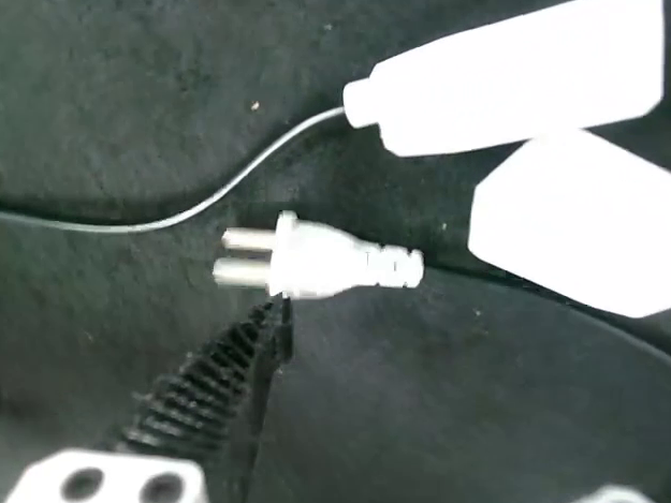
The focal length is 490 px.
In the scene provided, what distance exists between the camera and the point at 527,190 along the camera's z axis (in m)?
0.102

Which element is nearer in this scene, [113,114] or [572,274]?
[572,274]

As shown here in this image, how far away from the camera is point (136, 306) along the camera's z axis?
0.515 feet

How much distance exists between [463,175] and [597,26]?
0.150 ft

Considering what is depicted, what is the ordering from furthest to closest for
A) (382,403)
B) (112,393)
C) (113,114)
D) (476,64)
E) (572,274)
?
(112,393), (382,403), (113,114), (572,274), (476,64)

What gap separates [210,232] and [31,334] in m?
0.084

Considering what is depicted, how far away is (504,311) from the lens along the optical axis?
5.29 inches

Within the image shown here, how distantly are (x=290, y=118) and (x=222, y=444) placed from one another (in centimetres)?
7.8

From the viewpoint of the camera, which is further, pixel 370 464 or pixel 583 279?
pixel 370 464

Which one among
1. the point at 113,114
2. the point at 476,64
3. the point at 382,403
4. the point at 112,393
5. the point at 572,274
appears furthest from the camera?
the point at 112,393

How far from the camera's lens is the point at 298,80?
119 mm

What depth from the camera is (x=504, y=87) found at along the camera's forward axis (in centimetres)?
8.8

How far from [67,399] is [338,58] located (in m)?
0.157

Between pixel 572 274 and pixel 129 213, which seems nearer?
pixel 572 274

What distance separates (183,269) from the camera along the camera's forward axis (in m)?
0.148

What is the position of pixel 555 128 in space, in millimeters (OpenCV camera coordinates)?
(40, -22, 89)

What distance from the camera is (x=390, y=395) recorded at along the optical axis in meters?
0.153

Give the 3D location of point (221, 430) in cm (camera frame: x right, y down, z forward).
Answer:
(-2.0, 3.2, 8.7)

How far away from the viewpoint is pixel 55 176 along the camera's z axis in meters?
0.143

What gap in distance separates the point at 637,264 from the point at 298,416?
0.110 meters

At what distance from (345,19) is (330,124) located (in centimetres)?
2.4

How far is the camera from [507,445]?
0.502 feet

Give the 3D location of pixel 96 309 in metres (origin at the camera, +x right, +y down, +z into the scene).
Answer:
(-0.079, 0.019, 0.161)
